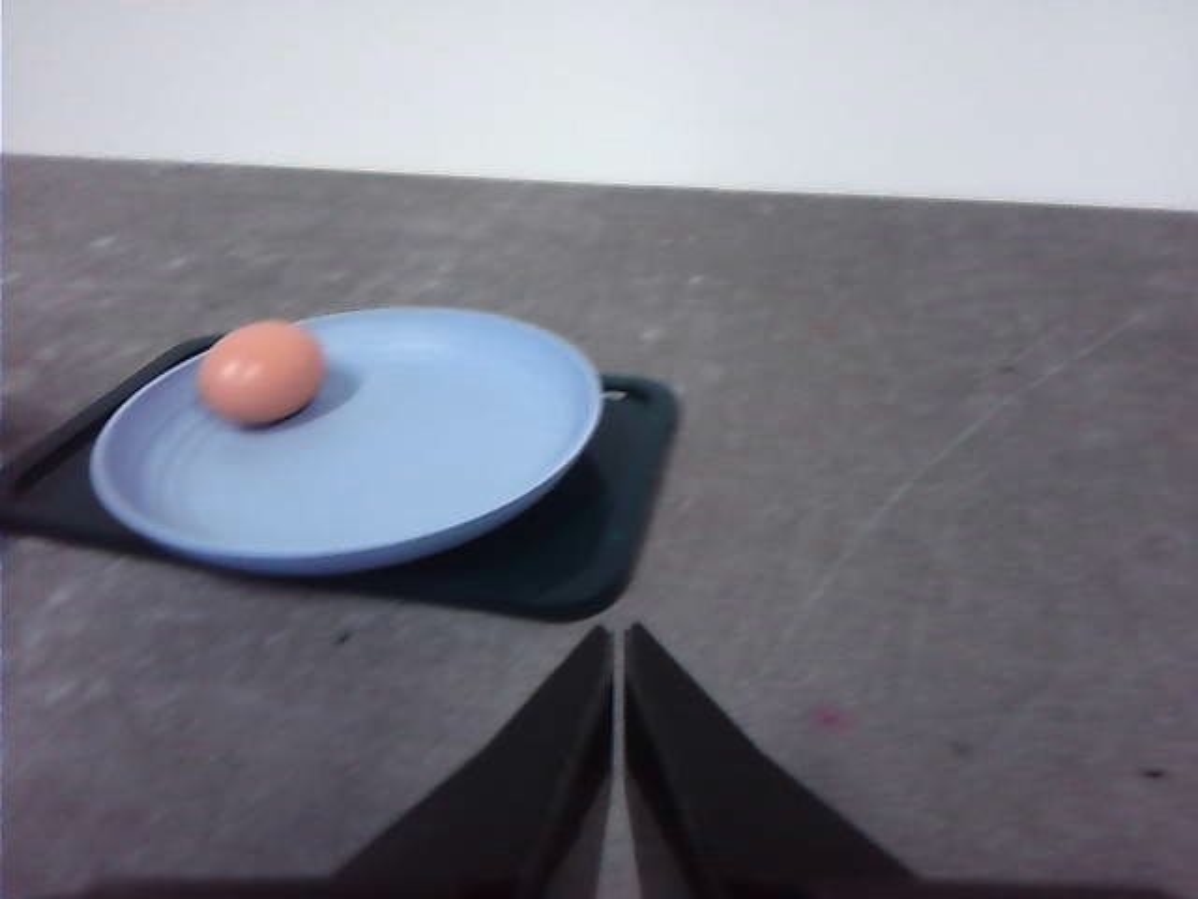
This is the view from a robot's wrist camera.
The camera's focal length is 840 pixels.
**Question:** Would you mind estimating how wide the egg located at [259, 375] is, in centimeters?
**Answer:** approx. 5.3 centimeters

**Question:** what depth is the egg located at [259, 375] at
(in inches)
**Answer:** approx. 14.4 inches

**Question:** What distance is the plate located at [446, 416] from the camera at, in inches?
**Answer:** approx. 15.4 inches

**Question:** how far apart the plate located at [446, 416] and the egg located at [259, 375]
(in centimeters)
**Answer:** approx. 8.1 centimeters

